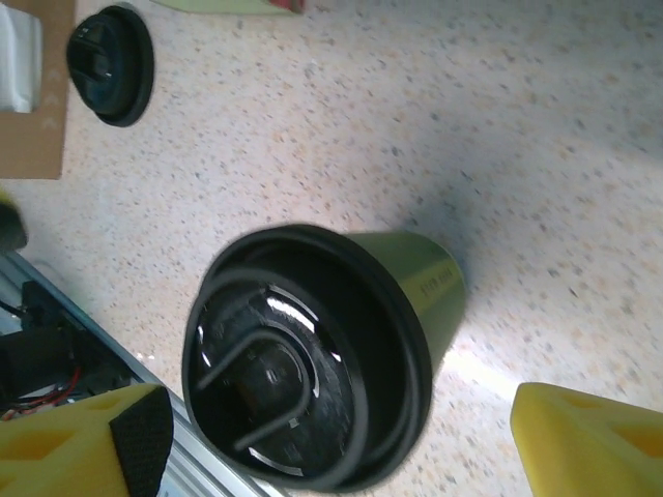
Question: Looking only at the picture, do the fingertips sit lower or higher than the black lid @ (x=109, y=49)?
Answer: lower

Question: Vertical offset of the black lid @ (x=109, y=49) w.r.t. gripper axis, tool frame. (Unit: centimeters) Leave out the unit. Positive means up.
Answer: 7.6

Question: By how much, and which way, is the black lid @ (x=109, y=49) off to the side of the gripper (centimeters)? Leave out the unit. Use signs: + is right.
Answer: -17.3

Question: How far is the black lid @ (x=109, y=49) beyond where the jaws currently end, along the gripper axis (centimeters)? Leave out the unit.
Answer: 27.4

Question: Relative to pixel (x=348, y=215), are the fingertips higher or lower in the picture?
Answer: lower

